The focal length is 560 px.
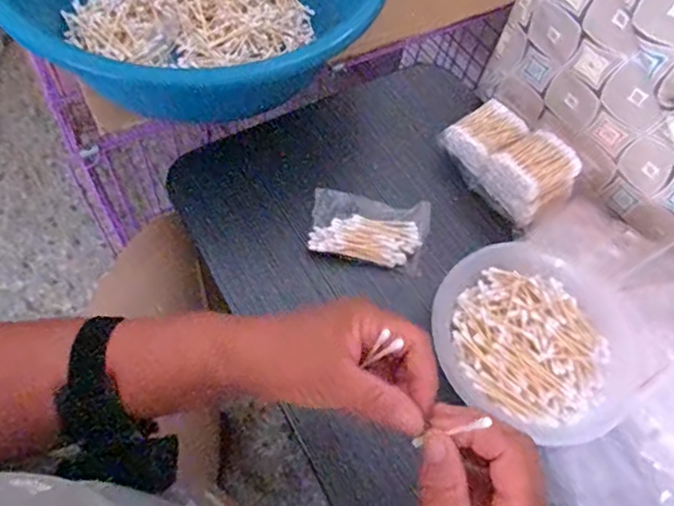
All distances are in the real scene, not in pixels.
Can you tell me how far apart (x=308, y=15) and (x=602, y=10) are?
354mm

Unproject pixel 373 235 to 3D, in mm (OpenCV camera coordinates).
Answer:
(36, -19, 553)

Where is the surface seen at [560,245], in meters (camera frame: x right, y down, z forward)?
(0.220, -0.009, 0.558)

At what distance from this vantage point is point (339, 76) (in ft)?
2.210

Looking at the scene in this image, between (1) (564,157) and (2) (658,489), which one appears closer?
(2) (658,489)

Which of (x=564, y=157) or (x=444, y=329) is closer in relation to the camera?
(x=444, y=329)

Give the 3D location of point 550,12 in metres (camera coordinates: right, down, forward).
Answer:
(0.211, -0.239, 0.540)

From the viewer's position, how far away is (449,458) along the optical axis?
1.004 ft

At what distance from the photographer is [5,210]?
3.431 ft

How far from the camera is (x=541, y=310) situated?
0.502 metres

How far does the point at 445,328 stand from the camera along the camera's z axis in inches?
19.28

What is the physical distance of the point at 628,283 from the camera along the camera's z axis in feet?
1.743

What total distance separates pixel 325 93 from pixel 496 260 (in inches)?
11.74

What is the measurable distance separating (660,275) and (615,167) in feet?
0.396

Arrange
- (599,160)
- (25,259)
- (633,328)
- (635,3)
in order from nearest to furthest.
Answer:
(635,3) < (633,328) < (599,160) < (25,259)

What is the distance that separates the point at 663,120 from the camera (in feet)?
1.682

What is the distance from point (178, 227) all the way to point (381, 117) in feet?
0.918

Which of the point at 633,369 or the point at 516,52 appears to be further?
the point at 516,52

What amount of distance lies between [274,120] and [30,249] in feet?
2.173

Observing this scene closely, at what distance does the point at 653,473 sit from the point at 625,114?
318mm

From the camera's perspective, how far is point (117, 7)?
24.01 inches

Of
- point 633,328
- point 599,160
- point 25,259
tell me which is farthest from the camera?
point 25,259

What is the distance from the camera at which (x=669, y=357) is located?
496 mm
